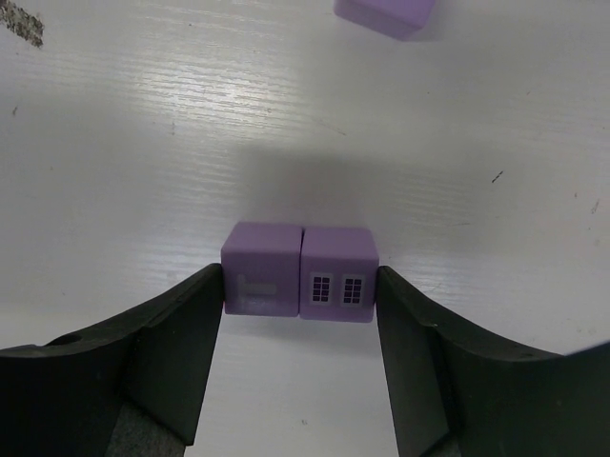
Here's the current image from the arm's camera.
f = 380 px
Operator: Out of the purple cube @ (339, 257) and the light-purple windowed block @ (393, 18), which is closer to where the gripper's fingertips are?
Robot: the purple cube
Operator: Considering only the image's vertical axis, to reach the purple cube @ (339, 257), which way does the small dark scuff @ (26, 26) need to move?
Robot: down
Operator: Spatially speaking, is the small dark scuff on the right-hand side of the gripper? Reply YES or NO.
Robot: NO
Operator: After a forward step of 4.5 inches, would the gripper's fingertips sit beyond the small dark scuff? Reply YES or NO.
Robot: YES
